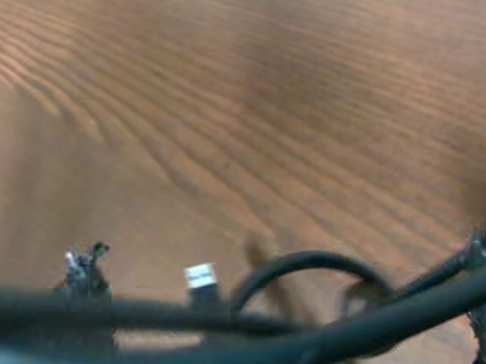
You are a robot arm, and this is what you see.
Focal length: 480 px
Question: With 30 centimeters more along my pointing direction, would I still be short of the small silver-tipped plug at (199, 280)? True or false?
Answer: False

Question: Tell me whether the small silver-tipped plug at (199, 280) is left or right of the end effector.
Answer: left

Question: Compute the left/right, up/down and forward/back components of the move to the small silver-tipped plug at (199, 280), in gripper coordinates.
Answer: 4.3 centimeters left, 12.3 centimeters down, 14.1 centimeters forward

